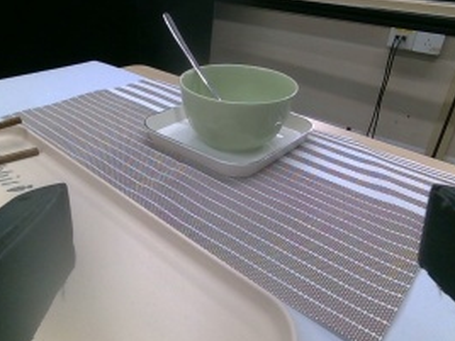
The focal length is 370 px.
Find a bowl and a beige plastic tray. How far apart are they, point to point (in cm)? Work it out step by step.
Bowl: at (236, 122), depth ≈ 33.7 cm
Beige plastic tray: at (157, 313), depth ≈ 20.9 cm
Difference in the image plane ≈ 13.6 cm
Depth difference = 33.7 − 20.9 = 12.8 cm
Total distance = √(difference in the image plane² + depth difference²) = √(13.6² + 12.8²) = 18.7 cm
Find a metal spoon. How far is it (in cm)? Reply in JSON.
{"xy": [192, 58], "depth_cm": 40.9}
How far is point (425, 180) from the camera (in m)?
0.355
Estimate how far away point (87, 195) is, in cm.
30.2
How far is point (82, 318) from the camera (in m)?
0.204
